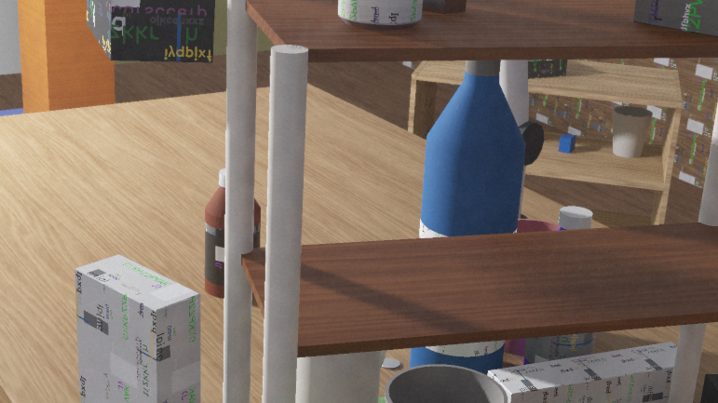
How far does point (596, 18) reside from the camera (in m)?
0.768

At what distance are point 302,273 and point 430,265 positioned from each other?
96 millimetres

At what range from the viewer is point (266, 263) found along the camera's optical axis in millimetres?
676

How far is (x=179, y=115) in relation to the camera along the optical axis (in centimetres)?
183.0

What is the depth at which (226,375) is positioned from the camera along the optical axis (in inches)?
34.31

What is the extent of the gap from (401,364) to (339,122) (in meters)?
0.805

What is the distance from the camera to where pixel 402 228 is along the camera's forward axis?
1423mm

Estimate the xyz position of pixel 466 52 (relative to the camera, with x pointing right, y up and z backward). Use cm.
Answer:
(6.3, 8.8, -66.3)

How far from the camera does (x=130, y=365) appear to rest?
81.3 cm

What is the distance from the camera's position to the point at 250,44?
2.557 feet

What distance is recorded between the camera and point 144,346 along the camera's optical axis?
79.6cm

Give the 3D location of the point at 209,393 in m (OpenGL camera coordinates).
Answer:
(-0.136, -0.173, -1.026)

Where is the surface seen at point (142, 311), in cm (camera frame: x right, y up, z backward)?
(-15.0, -7.6, -78.7)

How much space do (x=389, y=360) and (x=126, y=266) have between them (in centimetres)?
34.2

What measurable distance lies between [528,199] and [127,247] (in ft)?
1.811

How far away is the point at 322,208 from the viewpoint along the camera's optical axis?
147.6cm

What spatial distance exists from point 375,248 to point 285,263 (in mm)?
195
